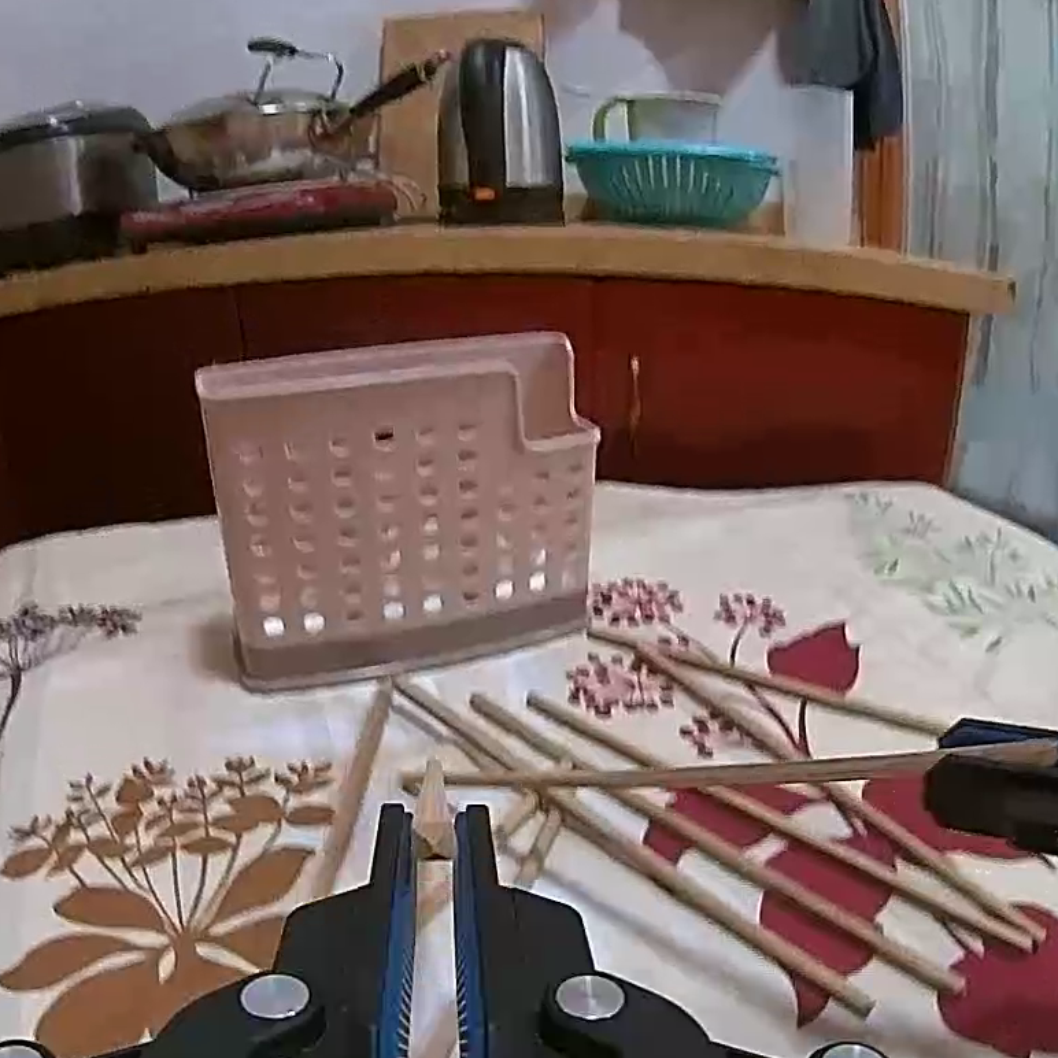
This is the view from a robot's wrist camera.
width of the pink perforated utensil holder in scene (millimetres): 178
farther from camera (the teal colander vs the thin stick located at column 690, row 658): teal colander
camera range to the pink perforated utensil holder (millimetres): 371
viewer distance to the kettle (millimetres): 808
